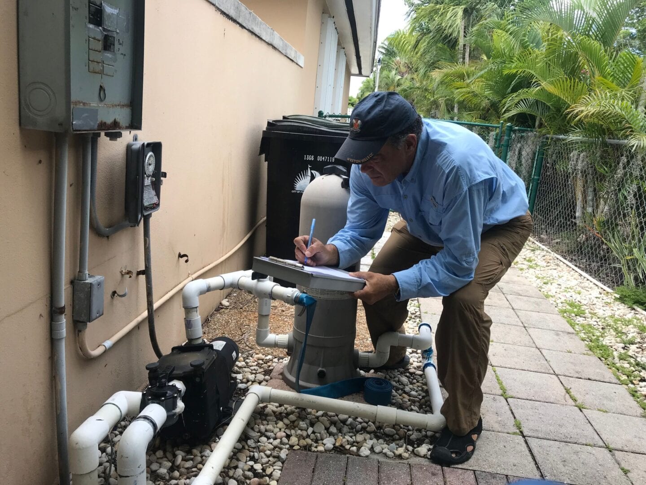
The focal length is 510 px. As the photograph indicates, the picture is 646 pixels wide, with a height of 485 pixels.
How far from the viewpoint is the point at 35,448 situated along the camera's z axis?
1.85 m

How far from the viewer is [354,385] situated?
9.68ft

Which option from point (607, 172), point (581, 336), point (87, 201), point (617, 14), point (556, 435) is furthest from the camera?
point (617, 14)

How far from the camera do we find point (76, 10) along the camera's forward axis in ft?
5.28

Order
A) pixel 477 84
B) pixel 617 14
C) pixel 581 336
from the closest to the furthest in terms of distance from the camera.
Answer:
pixel 581 336, pixel 617 14, pixel 477 84

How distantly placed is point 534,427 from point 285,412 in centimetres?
137

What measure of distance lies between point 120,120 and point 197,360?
1050 mm

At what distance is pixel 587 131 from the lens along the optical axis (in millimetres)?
6551

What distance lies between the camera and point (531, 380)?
338cm

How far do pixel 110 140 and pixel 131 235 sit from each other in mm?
516

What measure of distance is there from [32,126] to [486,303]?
163 inches

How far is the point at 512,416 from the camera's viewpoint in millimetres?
2916

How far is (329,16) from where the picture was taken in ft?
31.3

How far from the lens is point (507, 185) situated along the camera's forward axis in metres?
2.79

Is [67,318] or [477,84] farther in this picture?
[477,84]

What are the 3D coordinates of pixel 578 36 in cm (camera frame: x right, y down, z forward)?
(387, -312, 776)

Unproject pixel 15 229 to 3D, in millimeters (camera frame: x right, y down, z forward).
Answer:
(-981, -42, 1630)

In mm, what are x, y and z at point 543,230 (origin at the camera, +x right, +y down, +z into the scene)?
(3604, -194, 8352)

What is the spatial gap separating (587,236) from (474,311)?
215 inches

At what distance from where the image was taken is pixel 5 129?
1547 millimetres

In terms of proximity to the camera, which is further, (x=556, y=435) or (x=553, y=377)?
(x=553, y=377)

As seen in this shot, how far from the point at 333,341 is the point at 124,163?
57.1 inches

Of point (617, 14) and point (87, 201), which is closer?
point (87, 201)
